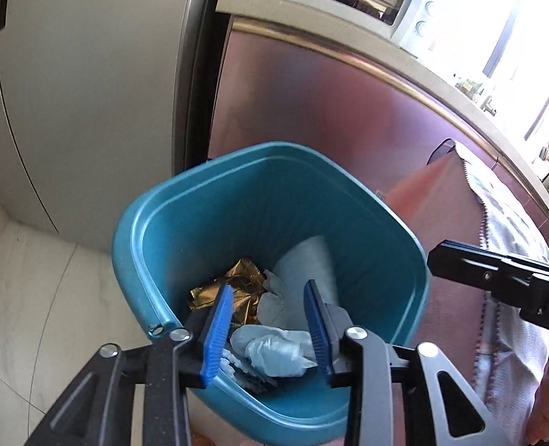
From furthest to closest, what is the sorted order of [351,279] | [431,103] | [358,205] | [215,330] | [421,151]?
[421,151] → [431,103] → [351,279] → [358,205] → [215,330]

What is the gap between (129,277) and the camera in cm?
10.9

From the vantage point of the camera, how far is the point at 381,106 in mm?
403

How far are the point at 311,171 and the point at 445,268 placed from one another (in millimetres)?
153

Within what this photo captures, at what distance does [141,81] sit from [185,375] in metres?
0.404

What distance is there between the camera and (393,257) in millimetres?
204

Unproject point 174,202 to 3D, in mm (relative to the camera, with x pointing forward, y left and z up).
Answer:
(163, 70, 15)

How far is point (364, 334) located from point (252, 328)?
180 mm

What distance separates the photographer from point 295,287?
10.50 inches

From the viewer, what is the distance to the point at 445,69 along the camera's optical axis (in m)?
0.504

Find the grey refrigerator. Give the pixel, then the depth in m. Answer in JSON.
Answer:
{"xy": [86, 88], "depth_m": 0.287}

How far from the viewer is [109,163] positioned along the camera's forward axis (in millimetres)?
419

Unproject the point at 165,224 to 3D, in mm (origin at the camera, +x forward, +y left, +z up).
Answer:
(167, 80, -1)

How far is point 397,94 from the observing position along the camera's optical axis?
377 mm

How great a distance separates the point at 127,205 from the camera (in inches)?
20.34

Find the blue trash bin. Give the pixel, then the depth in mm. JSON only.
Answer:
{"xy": [154, 243], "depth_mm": 160}

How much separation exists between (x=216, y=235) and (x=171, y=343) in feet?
0.598

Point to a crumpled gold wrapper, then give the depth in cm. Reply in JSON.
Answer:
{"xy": [239, 282], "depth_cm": 29.9}

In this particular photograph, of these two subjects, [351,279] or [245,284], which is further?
[245,284]

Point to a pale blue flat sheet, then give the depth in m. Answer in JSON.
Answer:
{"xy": [308, 263], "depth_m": 0.263}

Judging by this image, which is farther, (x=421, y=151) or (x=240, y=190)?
(x=421, y=151)

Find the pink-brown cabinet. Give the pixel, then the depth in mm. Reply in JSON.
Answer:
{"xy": [304, 101], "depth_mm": 416}
